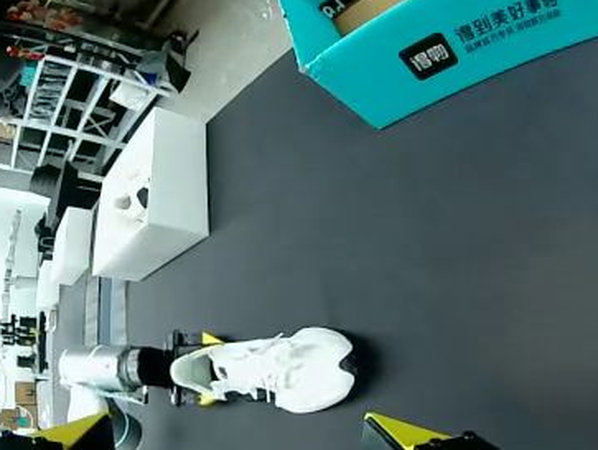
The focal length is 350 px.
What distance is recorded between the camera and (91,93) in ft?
11.018

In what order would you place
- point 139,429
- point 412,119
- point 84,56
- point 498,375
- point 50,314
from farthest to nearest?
point 84,56
point 50,314
point 139,429
point 412,119
point 498,375

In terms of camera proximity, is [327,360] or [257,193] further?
[257,193]

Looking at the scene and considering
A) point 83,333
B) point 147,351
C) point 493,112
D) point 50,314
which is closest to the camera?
point 493,112

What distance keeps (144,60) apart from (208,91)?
40.43 inches

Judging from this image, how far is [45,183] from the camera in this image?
3.734 meters

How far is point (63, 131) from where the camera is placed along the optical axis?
3398mm

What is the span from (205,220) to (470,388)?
0.576 metres

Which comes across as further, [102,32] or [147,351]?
[102,32]

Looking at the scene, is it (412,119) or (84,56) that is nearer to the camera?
(412,119)

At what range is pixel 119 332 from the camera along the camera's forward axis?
0.962 meters

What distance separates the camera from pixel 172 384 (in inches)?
21.04

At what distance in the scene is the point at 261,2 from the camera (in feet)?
8.031

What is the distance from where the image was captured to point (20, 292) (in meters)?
3.178

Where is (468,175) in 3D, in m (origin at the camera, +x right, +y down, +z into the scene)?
(0.196, -0.064, 0.365)

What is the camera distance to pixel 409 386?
0.348 m

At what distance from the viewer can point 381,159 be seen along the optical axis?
0.453m

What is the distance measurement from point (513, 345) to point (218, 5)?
3.837m

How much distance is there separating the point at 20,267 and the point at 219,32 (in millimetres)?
3833

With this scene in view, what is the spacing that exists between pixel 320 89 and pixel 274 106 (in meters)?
0.114

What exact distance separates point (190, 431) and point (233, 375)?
31.8cm

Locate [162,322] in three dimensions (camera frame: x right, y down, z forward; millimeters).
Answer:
(-329, 230, 764)

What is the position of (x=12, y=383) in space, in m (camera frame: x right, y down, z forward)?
(-3.407, 1.759, 2.751)
